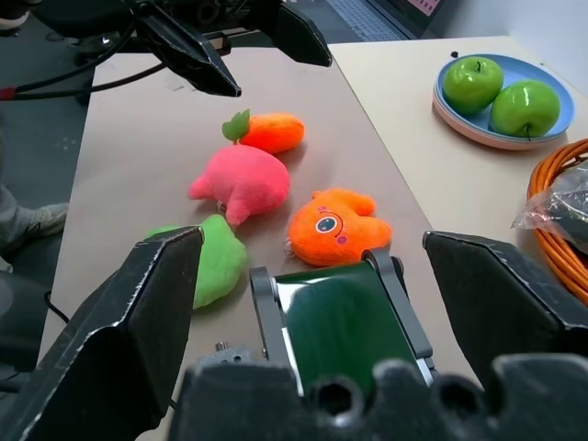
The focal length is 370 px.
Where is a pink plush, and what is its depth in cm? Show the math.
Position in the image: (243, 178)
Endpoints: (209, 162), (276, 207)
Size in the image = sqrt((276 - 209)^2 + (207 - 162)^2) = 81 px
Real size ≈ 8.5 cm
Depth = focal length * real size / size in the image = 370 * 8.5 / 81 = 38.8 cm
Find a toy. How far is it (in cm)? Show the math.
Position in the image: (272, 132)
Endpoints: (222, 127), (302, 136)
Size in the image = sqrt((302 - 222)^2 + (136 - 127)^2) = 81 px
Real size ≈ 9.6 cm
Depth = focal length * real size / size in the image = 370 * 9.6 / 81 = 43.9 cm
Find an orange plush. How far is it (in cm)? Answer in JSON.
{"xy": [332, 230], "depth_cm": 33.0}
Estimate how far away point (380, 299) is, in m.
0.267
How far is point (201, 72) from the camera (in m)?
0.198
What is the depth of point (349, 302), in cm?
26.4
